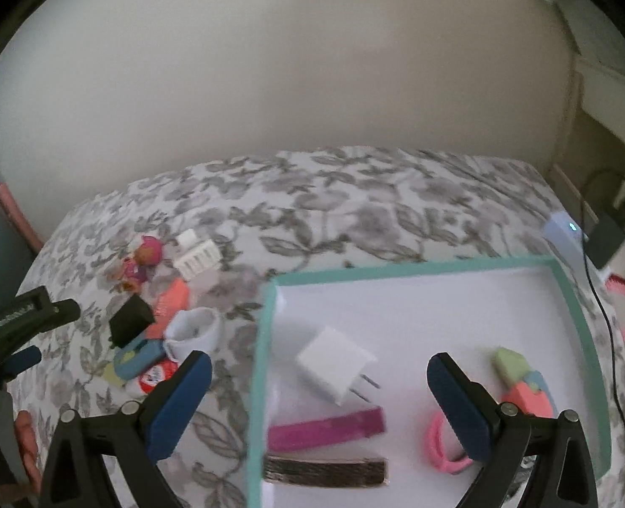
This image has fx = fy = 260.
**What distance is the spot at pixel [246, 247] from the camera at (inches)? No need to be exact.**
Depth: 11in.

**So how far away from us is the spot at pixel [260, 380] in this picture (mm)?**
That's 163mm.

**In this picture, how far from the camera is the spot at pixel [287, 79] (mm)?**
Estimated at 383mm.

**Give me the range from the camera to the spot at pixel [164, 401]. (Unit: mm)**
The camera is 64mm from the spot at pixel [164, 401].

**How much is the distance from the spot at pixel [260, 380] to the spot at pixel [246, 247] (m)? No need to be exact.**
Around 0.16m, point to point.

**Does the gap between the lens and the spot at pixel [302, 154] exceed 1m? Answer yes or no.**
No.

